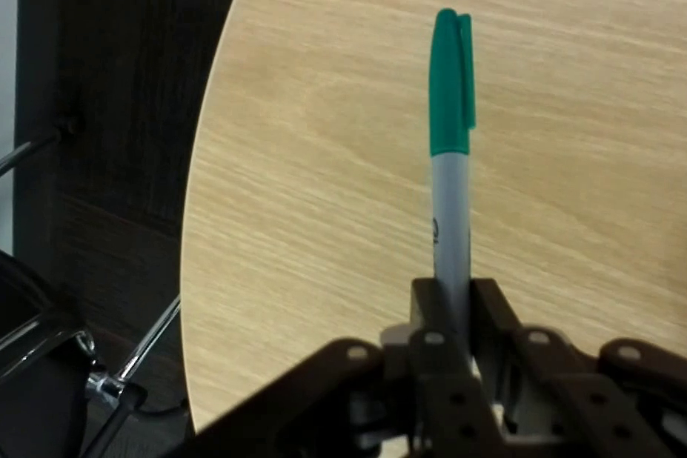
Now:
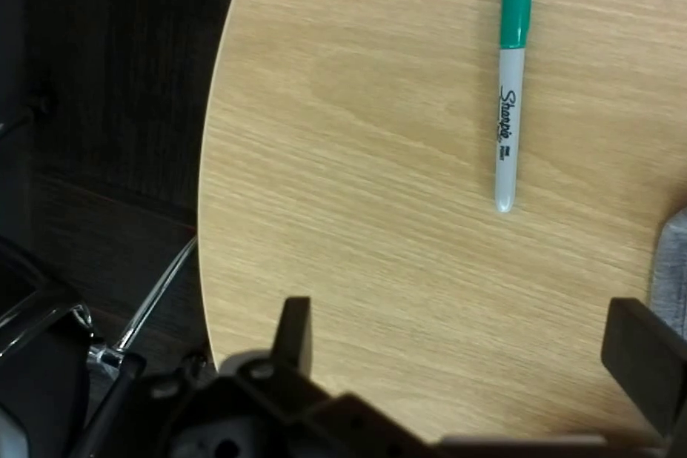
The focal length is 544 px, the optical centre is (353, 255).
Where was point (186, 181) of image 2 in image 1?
hidden
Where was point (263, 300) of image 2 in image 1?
[246, 352]
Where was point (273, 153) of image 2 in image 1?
[263, 191]
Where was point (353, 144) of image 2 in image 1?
[351, 185]
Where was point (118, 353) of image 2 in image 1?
[120, 383]
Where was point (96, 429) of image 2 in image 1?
out of view
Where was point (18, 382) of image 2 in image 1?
[9, 409]
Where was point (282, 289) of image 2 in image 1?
[268, 341]
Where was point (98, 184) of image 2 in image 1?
[118, 206]
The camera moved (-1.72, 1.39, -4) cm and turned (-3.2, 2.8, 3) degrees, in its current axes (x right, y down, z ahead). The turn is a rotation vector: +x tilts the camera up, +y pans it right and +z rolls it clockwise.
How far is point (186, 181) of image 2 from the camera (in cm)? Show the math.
Match in image 1: hidden, so can't triangulate
Estimated depth ≈ 120.0 cm
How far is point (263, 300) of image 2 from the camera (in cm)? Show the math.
Match in image 1: (246, 352)
Lens distortion: small
Corrected for the turn = (246, 352) rotated by (3.2, -2.8, -3) degrees = (224, 328)
Shift in x = 224 - 263 = -39 px
Pixels from centre = 224 - 353 = -129 px
Depth = (focal length · move right - pixels from centre · move ahead) / shift = (544 · (-1.72) - (-129) · (-4)) / (-39) = (-935.68 - 516) / (-39) = -1451.68 / (-39) = 37.2 cm
